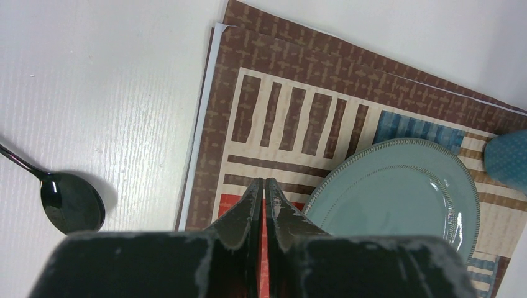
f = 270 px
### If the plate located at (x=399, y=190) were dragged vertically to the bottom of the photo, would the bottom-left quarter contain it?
No

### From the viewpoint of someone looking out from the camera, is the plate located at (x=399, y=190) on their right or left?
Right

